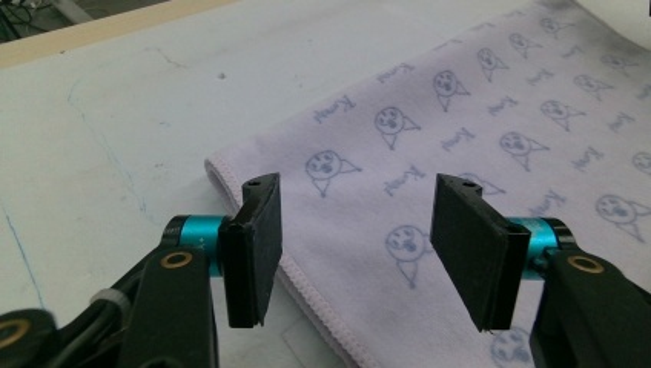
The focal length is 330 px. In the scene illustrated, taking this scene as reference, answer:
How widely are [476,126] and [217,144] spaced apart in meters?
0.166

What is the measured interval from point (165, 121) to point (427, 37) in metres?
0.236

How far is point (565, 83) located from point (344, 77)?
17.1cm

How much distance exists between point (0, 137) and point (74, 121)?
0.038m

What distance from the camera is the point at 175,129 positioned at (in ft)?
0.688

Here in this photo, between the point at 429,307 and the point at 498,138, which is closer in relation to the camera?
the point at 429,307

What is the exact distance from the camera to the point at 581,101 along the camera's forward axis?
0.802ft

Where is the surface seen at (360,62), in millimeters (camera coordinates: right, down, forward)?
(28, -98, 268)

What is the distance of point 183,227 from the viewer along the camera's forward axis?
0.082 metres

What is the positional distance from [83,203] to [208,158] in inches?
2.80

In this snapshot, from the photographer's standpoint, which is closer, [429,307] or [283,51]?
[429,307]

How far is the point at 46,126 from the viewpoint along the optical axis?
203mm

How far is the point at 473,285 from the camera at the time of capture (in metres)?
0.082

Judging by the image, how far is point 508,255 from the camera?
0.235 feet

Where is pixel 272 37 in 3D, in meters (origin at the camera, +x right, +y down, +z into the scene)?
(-0.045, -0.125, 0.282)

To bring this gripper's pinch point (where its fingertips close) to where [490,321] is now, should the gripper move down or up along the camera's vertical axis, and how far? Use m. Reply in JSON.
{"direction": "down", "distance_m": 0.024}

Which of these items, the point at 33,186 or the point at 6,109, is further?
the point at 6,109

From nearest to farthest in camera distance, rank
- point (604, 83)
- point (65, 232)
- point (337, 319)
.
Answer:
point (337, 319) → point (65, 232) → point (604, 83)

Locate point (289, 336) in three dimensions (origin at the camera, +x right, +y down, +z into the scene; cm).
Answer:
(-1.6, 6.5, 14.2)

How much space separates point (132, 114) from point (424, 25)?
26.5 cm

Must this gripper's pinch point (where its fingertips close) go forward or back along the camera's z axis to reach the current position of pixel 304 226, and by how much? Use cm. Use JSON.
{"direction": "forward", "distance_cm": 5.3}

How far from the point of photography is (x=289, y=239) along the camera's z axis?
0.162 meters

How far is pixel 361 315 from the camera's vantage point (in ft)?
0.485

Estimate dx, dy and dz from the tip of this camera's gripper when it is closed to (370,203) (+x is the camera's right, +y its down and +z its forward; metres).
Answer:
(0.014, 0.003, 0.063)

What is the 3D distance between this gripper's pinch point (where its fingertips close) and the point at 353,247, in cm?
5.7

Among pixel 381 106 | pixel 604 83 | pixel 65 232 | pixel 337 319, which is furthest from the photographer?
pixel 604 83

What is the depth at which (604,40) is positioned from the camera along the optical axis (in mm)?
292
